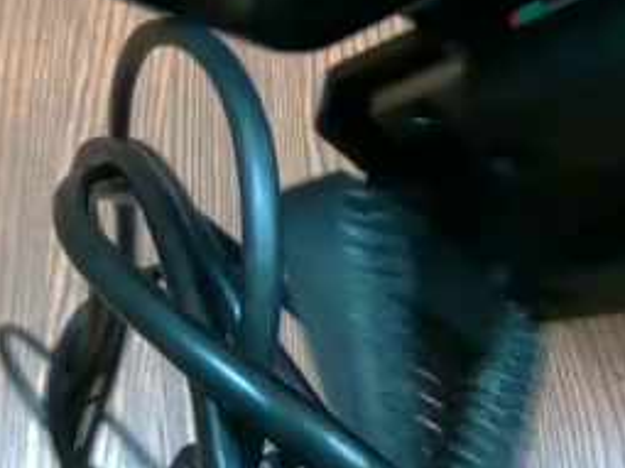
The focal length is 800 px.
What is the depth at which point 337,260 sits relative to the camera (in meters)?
0.13

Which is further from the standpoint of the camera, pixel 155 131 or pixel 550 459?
pixel 155 131

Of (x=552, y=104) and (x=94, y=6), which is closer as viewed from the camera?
(x=552, y=104)

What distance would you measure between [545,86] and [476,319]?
4.8 cm

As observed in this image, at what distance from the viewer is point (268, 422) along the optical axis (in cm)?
8.4

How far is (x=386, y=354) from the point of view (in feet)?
0.41

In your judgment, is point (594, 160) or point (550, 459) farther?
point (550, 459)

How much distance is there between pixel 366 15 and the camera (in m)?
0.12

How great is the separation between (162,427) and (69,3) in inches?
13.03

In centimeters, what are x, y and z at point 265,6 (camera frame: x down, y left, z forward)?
(-3.2, 0.7, 11.0)

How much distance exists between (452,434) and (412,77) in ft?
0.20

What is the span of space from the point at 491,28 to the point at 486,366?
0.06 m

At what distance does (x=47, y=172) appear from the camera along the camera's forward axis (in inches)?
20.35

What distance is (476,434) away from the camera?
14.2 cm

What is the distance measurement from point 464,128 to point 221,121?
0.42 meters

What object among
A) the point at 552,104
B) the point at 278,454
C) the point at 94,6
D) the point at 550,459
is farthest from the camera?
the point at 94,6

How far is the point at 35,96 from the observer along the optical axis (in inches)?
21.41

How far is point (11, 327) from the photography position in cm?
46.6

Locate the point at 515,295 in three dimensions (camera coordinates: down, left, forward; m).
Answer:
(0.012, -0.040, 0.162)

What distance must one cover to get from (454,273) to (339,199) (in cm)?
2.9

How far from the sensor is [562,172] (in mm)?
139

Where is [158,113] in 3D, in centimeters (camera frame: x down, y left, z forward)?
(-8.3, 10.8, 54.4)

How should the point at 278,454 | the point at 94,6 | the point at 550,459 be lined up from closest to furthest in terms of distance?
the point at 278,454 < the point at 550,459 < the point at 94,6
